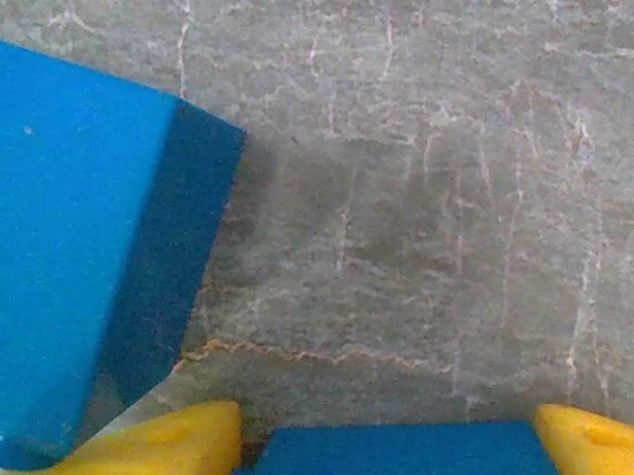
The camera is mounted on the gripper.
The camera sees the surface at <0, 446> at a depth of 6.9 centimetres.
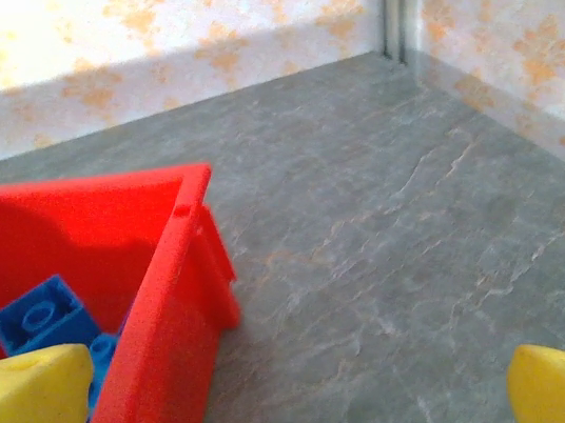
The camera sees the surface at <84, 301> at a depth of 23.8 centimetres.
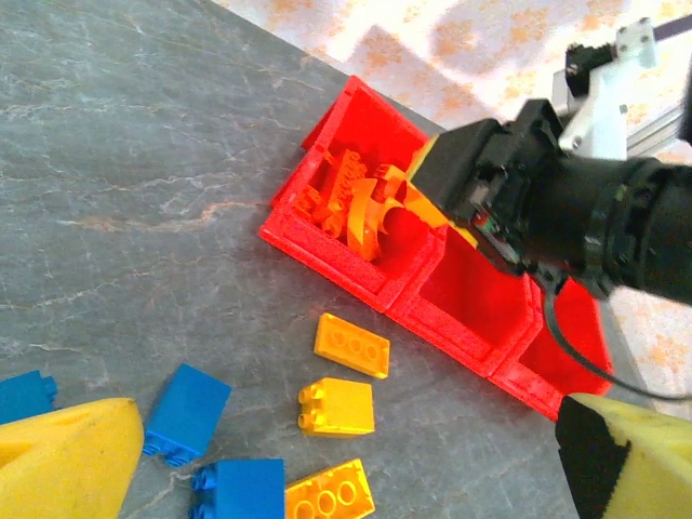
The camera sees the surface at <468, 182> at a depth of 22.6 centimetres.
